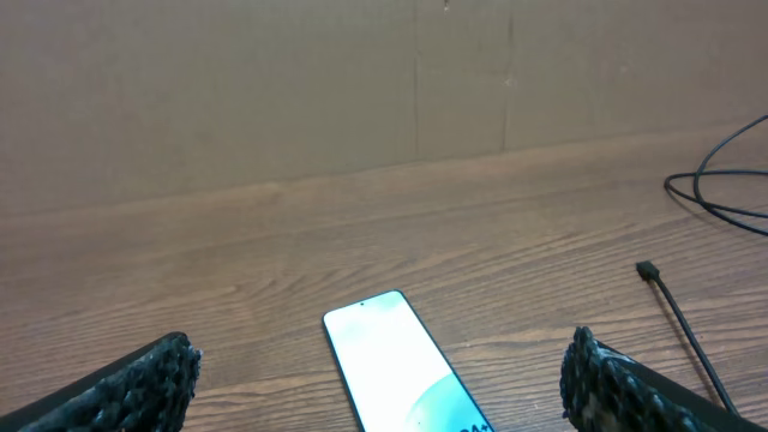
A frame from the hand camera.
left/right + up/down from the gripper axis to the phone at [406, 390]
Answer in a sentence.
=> Aligning the claw with the phone at [406, 390] in the gripper frame takes 15 mm right and 152 mm down.
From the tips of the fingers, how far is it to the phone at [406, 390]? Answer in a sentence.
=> Measured at the fingertips, my distance to the phone at [406, 390] is 192 mm.
